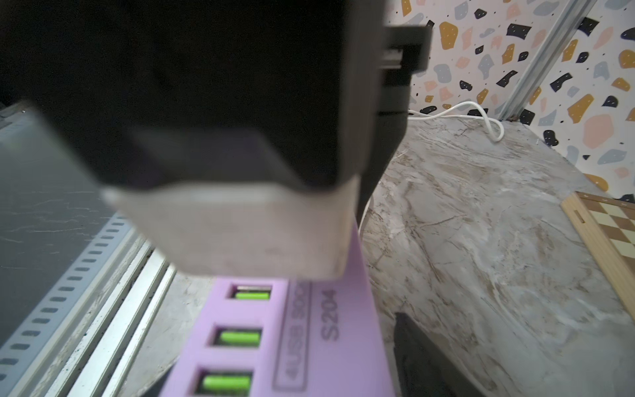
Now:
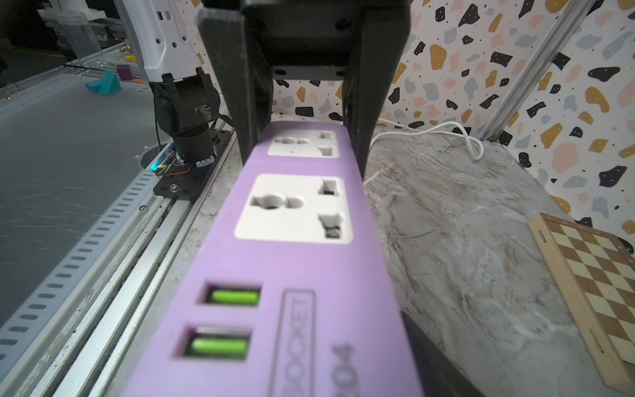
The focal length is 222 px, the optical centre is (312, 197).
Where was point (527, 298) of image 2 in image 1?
[567, 284]
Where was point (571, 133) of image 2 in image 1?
[605, 103]
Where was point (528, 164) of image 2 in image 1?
[554, 142]
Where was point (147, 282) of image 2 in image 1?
[156, 281]
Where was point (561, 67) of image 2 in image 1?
[588, 33]
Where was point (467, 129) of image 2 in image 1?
[485, 110]
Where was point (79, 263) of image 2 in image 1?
[90, 266]
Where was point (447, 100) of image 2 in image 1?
[461, 81]
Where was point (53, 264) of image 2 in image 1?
[64, 267]
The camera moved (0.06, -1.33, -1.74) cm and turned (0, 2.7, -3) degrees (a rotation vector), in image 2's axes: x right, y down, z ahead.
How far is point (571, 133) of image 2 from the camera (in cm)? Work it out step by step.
In image 1: (605, 103)
Lens distortion: small, but non-square pixels can throw off triangulation
Depth by eye ≈ 49.1 cm
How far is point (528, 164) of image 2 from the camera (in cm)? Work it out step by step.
In image 1: (554, 142)
Lens distortion: small
Without the rotation = (554, 142) rotated by (0, -2.7, 3) degrees = (535, 157)
Disparity in x = 535 - 528 = 7 px, too small to triangulate
Depth by eye ≈ 58.2 cm
